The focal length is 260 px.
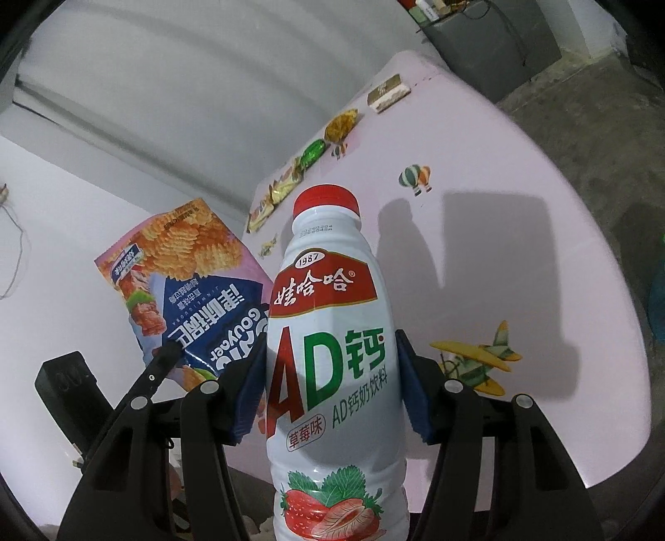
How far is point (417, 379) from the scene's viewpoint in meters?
0.084

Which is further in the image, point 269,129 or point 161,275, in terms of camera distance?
point 269,129

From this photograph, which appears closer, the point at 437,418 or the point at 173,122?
the point at 437,418

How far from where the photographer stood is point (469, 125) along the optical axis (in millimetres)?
207

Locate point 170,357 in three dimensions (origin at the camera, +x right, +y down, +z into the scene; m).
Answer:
(-0.138, 0.072, 0.182)

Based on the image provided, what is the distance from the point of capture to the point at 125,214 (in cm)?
87.4

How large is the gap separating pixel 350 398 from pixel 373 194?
9.74 inches

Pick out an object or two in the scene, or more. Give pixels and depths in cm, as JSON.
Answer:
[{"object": "white bottle", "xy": [328, 354], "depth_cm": 9.2}]

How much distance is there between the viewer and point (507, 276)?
14.1 cm

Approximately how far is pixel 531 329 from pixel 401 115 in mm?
325

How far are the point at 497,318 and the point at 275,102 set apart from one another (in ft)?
3.425

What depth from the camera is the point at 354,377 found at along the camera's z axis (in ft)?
0.291

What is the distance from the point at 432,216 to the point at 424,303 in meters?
0.079

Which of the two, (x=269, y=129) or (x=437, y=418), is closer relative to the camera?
(x=437, y=418)

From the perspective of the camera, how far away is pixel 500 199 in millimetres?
161

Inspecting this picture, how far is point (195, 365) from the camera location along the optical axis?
193 mm

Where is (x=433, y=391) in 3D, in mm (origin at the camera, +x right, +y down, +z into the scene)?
(35, 40, 76)

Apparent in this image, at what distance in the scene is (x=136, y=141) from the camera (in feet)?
2.604
